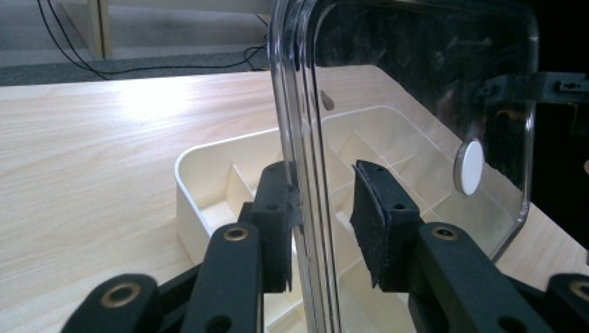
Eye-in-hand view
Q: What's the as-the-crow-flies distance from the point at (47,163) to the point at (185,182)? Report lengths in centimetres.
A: 12.9 cm
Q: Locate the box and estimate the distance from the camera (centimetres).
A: (209,172), 25.4 cm
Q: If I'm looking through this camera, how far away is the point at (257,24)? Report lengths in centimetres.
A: 205.4 cm
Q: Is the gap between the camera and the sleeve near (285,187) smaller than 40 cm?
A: No sleeve in view, so I can't say.
